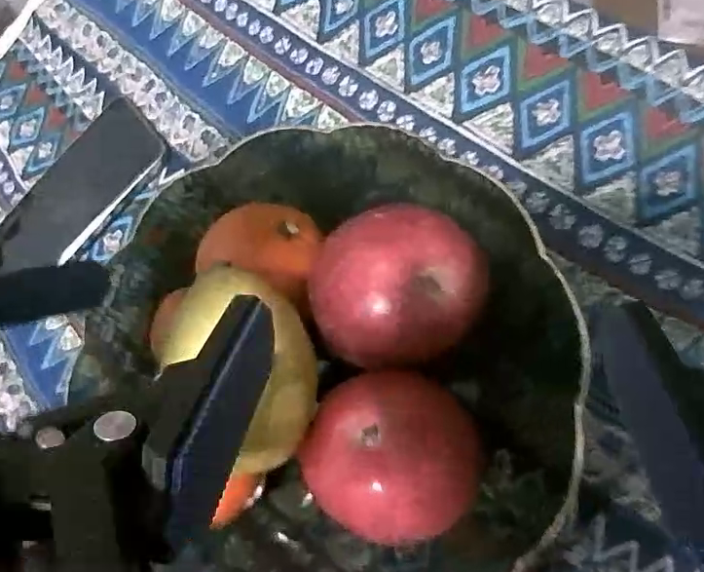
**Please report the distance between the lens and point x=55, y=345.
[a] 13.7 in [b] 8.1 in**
[a]

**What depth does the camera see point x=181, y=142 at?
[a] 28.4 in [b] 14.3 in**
[b]

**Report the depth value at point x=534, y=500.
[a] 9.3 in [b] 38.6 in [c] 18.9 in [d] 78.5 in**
[a]

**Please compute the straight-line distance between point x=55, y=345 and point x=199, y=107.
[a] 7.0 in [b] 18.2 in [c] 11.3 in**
[a]

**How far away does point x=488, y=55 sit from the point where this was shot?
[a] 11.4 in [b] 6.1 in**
[a]

